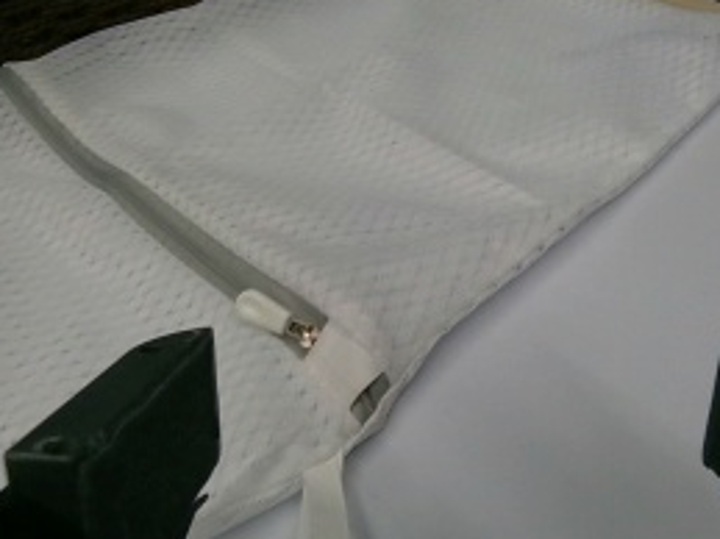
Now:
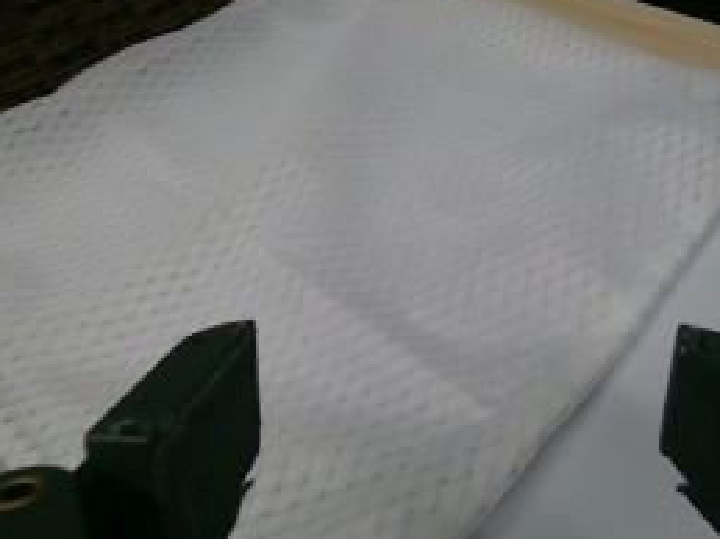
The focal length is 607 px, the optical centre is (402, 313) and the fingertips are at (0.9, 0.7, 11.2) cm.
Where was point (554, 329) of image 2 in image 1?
[589, 160]
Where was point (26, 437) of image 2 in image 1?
[198, 198]
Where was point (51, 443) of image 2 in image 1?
[218, 200]
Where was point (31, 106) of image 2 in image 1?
[172, 15]
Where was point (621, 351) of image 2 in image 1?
[639, 175]
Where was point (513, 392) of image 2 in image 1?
[560, 194]
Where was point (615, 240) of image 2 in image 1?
[635, 112]
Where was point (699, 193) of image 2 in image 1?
[701, 85]
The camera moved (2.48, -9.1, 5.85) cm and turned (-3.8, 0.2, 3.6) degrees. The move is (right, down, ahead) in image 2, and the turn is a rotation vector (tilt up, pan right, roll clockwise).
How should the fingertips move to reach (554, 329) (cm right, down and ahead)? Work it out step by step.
Same point in image 1: (589, 160)
Lens distortion: small
Corrected for the turn = (589, 160) rotated by (3.8, -0.2, -3.6) degrees = (579, 105)
Parallax in y = 105 − 329 = -224 px
Pixels from centre = 105 − 313 = -208 px
Depth = (focal length × move down − pixels from centre × move ahead) / parallax = (607 × (-9.1) − (-208) × 5.85) / (-224) = (-5523.7 − (-1216.8)) / (-224) = -4306.9 / (-224) = 19.2 cm
Right of the camera = (x − centre x) × depth / focal length = (554 − 402) × 19.2 / 607 = 4.8 cm
Down from the camera = (y − centre y) × depth / focal length = (329 − 313) × 19.2 / 607 = 0.5 cm
From the fingertips = (right, down, depth) − fingertips = (4.8, 0.5, 19.2) − (0.9, 0.7, 11.2) = (3.9, -0.2, 8.0) cm
Between the fingers? no
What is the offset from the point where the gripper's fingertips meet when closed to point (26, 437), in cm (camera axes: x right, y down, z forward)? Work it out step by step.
Same point in image 1: (198, 198)
Lens distortion: small
Corrected for the turn = (198, 198) rotated by (3.8, -0.2, -3.6) degrees = (185, 169)
Parallax in y = 169 − 437 = -268 px
Pixels from centre = 169 − 313 = -144 px
Depth = (focal length × move down − pixels from centre × move ahead) / parallax = (607 × (-9.1) − (-144) × 5.85) / (-268) = (-5523.7 − (-842.4)) / (-268) = -4681.3 / (-268) = 17.5 cm
Right of the camera ≈ -11.0 cm
Down from the camera ≈ 3.6 cm
From the fingertips = (right, down, depth) − fingertips = (-11.0, 3.6, 17.5) − (0.9, 0.7, 11.2) = (-11.9, 2.9, 6.3) cm
Between the fingers? no
